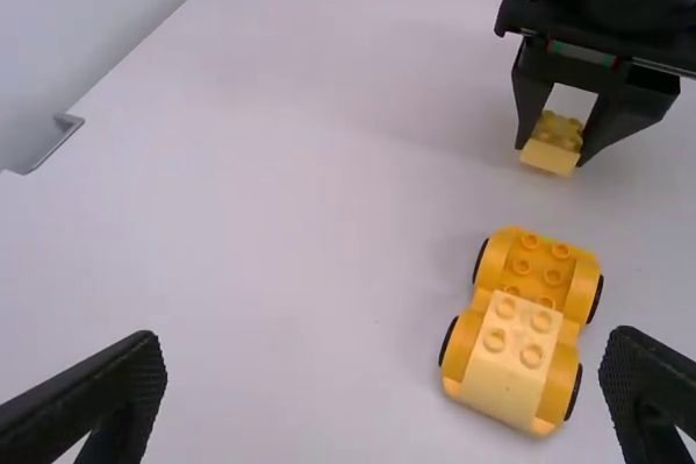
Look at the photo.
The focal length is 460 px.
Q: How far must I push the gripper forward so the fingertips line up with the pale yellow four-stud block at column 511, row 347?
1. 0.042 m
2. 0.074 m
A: 2.
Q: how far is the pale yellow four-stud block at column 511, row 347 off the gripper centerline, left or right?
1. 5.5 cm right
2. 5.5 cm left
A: 1.
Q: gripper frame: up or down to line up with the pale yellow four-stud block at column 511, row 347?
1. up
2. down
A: 2.
